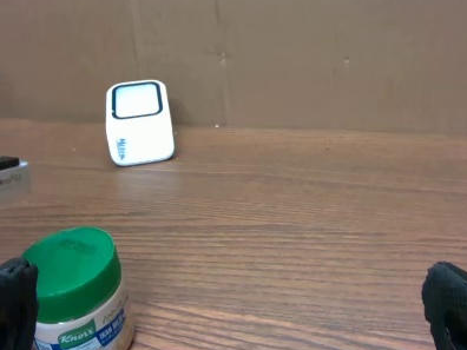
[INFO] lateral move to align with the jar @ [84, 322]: 0.10m left
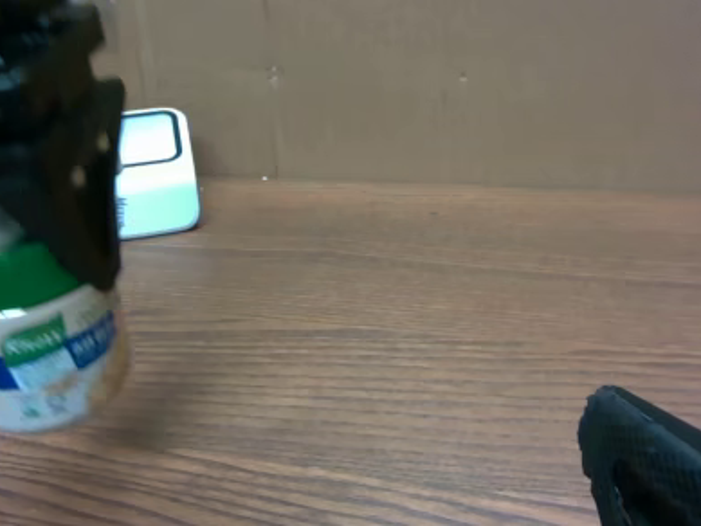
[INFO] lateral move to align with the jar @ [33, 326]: 0.10m left
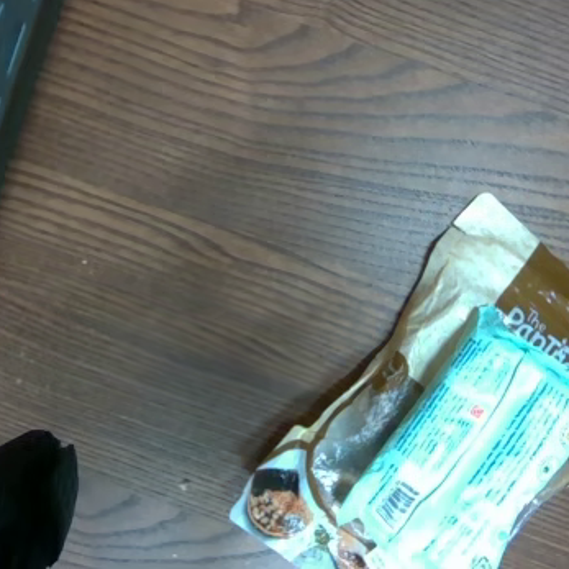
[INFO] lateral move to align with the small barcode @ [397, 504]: 0.04m right
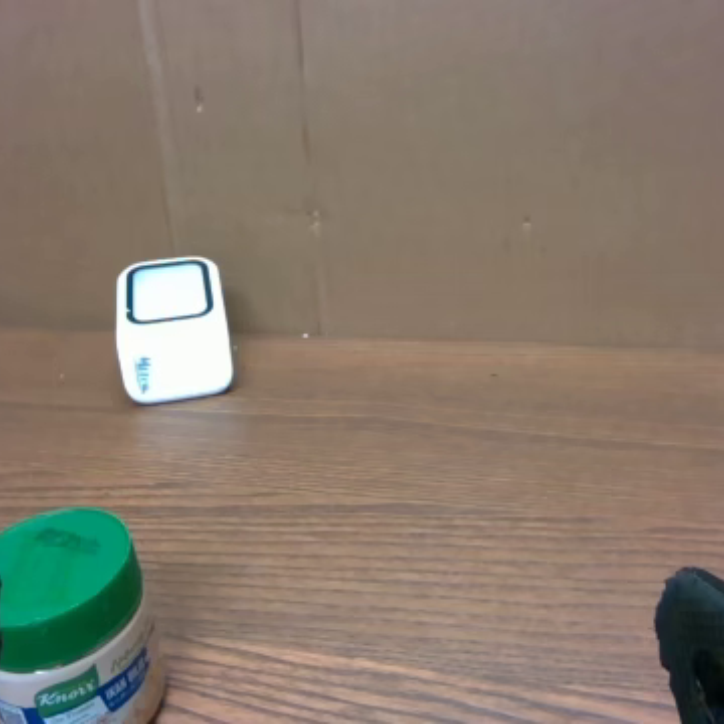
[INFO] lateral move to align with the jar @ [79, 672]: 0.10m left
